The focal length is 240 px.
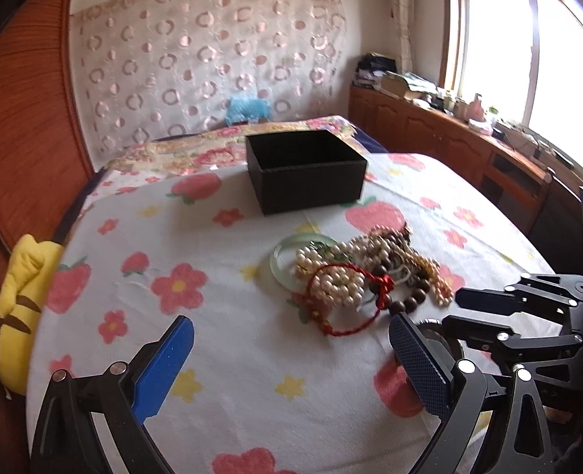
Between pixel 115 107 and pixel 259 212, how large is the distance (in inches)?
82.65

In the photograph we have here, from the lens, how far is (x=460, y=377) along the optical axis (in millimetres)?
54

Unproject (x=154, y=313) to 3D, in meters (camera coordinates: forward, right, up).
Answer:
(0.175, -0.117, -0.064)

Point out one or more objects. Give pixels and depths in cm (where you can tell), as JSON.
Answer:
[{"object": "yellow plush toy", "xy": [20, 299]}, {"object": "round table", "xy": [174, 295], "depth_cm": 19.0}, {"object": "wooden cabinet", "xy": [470, 149], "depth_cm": 103.6}, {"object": "red cord", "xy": [348, 327]}, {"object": "open black box", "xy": [306, 169], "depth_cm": 24.7}, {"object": "pale green bangle", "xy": [283, 256]}]

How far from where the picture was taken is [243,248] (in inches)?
9.27

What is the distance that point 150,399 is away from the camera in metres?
0.059

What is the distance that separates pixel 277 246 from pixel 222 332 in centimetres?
10.0

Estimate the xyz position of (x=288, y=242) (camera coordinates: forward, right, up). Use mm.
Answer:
(242, -3, -5)

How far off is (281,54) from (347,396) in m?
2.213

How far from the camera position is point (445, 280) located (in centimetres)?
20.6

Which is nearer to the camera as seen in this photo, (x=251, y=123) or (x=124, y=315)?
(x=124, y=315)

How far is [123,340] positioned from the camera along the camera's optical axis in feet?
0.495

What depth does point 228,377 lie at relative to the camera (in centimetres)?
14.2

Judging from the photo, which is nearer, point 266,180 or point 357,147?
point 266,180

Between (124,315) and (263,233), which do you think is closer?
(124,315)

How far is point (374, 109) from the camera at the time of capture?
1.771 m

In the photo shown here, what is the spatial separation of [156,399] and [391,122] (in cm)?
200.5

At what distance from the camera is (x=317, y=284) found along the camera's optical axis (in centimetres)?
18.7
